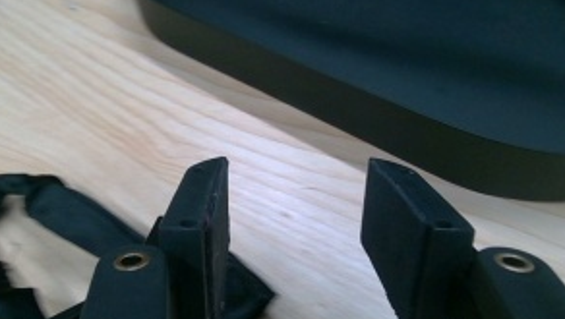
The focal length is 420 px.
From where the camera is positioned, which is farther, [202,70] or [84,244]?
[202,70]

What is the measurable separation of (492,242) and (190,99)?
143 mm

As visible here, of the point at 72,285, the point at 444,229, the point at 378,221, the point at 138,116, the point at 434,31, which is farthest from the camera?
the point at 434,31

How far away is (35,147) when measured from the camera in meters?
0.19

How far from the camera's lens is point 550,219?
0.520ft

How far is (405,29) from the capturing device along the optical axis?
222mm

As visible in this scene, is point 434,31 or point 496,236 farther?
point 434,31

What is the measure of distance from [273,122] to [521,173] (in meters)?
0.10

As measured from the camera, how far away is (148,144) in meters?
0.19

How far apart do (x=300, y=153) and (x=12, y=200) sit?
0.409ft

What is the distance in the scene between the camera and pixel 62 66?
222mm

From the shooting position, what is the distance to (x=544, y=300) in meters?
0.06

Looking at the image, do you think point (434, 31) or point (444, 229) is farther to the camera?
point (434, 31)

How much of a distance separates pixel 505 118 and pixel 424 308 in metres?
0.13

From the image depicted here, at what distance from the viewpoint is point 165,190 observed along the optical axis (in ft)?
0.57

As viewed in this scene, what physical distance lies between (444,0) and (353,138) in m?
0.11

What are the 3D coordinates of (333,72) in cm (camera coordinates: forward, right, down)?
(20.6, 2.4, -4.2)

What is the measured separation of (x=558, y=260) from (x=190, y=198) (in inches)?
5.32

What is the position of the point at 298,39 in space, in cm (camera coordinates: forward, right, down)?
(22.1, 0.8, -6.2)

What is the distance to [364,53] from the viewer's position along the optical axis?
8.37 inches

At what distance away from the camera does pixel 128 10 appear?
0.818ft

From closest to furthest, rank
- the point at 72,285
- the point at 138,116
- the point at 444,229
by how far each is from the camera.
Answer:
the point at 444,229, the point at 72,285, the point at 138,116

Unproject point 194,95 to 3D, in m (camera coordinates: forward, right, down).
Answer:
(0.205, -0.043, -0.031)
